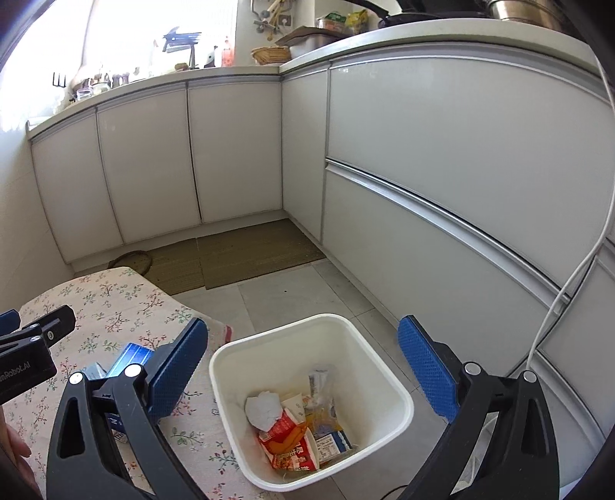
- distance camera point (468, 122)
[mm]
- It's roughly 272 millimetres from the lens.
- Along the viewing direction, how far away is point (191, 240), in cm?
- Maybe 105.5 centimetres.
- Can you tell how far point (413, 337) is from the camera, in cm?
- Its depth is about 8.9 centimetres.
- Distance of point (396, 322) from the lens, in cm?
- Roughly 60.2 centimetres from the viewpoint.
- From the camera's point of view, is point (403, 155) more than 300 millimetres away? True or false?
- True.
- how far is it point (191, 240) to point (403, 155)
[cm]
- roughly 98.6 centimetres
